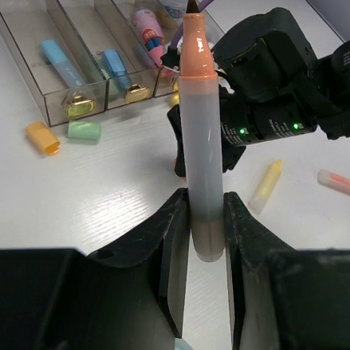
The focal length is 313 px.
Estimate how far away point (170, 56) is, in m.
0.325
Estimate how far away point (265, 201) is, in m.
0.460
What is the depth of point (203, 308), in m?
0.357
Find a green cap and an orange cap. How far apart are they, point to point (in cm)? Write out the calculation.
Green cap: at (84, 130), depth ~ 40.2 cm
Orange cap: at (43, 138), depth ~ 37.7 cm
Offset in the image plane ~ 4.2 cm
Depth offset = 40.2 - 37.7 = 2.5 cm
Straight-line distance = sqrt(offset in the image plane**2 + depth offset**2) = sqrt(4.2**2 + 2.5**2) = 4.9 cm
